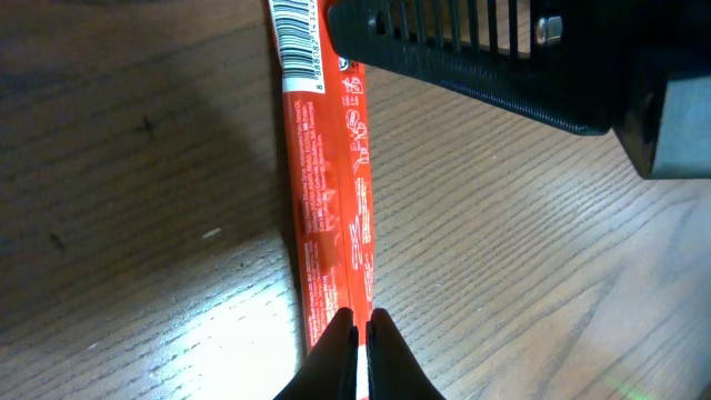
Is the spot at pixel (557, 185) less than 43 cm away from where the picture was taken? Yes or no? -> yes
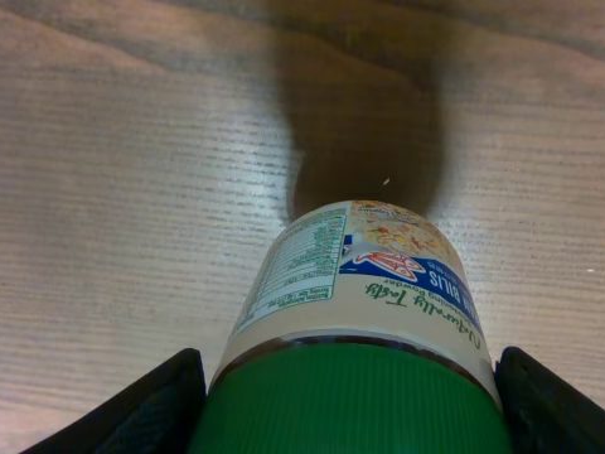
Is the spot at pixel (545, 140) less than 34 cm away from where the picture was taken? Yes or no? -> yes
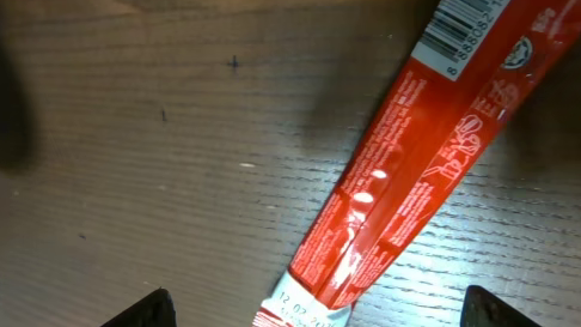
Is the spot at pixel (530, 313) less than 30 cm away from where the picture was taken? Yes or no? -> yes
